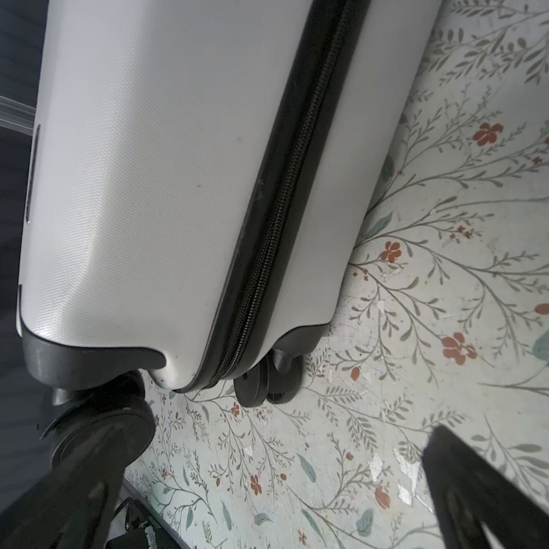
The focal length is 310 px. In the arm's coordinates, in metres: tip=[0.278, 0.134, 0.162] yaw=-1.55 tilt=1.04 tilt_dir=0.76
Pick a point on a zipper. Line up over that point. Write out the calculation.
Zipper: at (244, 323)
Spot straight below the gripper: (454, 390)
Gap right in the image ≈ -0.075 m
Gap up in the image ≈ 0.039 m
Image right, in the arm's axes = (cos(yaw), sin(yaw)) = (cos(-1.55), sin(-1.55)) = (0.021, -1.000)
Image up, in the arm's axes = (-sin(yaw), cos(yaw)) = (1.000, 0.021)
Move = gap right · image right + gap up · image up = -0.075 · (0.021, -1.000) + 0.039 · (1.000, 0.021) = (0.037, 0.076) m
New position = tip + move = (0.278, 0.134) + (0.037, 0.076) = (0.315, 0.210) m
Distance to move = √(0.037² + 0.076²) = 0.085 m
Lined up already (within 0.02 m)? 0.085 ≥ 0.02, so no
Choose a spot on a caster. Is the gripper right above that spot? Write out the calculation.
Caster: at (271, 382)
Spot straight below the gripper: (454, 390)
Gap right in the image ≈ -0.133 m
Gap up in the image ≈ -0.003 m
Image right, in the arm's axes = (cos(yaw), sin(yaw)) = (cos(-1.55), sin(-1.55)) = (0.021, -1.000)
Image up, in the arm's axes = (-sin(yaw), cos(yaw)) = (1.000, 0.021)
Move = gap right · image right + gap up · image up = -0.133 · (0.021, -1.000) + (-0.003) · (1.000, 0.021) = (-0.006, 0.133) m
New position = tip + move = (0.278, 0.134) + (-0.006, 0.133) = (0.272, 0.267) m
Distance to move = √((-0.006)² + 0.133²) = 0.133 m
Lined up (within 0.02 m)? 0.133 ≥ 0.02, so no
